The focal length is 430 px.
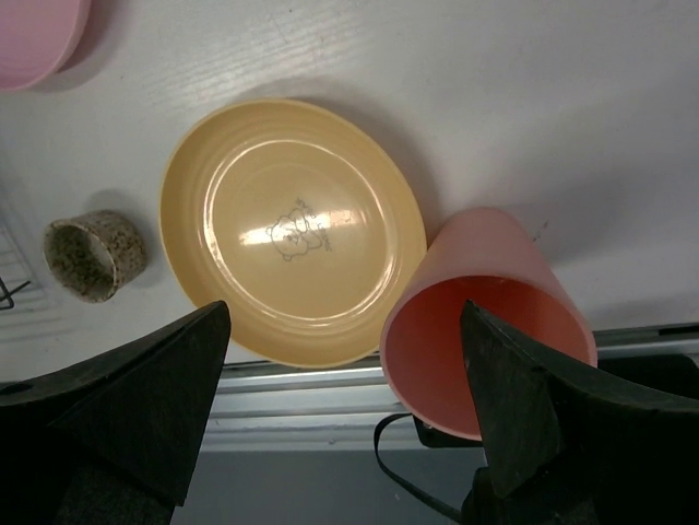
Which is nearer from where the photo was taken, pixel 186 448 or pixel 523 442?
pixel 523 442

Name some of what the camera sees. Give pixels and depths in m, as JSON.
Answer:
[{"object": "yellow plate", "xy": [291, 230], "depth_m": 0.322}, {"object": "cup", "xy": [431, 356], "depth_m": 0.223}]

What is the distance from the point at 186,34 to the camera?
285 millimetres

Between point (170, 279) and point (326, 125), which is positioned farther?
point (170, 279)

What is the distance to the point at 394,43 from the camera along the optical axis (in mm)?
257

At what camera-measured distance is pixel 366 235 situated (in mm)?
307

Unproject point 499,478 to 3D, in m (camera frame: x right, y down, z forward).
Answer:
(0.035, 0.054, 0.106)

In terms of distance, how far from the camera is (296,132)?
0.935ft

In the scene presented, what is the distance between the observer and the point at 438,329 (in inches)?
9.51

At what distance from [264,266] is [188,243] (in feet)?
0.21

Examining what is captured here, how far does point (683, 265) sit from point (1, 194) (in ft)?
1.78

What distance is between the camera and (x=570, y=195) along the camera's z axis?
0.877 ft

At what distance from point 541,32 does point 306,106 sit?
140 millimetres

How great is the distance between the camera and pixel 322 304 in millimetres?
341

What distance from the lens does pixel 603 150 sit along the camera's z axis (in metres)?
0.25

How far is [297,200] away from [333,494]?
12.01 inches

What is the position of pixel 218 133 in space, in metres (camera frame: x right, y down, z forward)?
(-0.096, -0.087, 0.297)
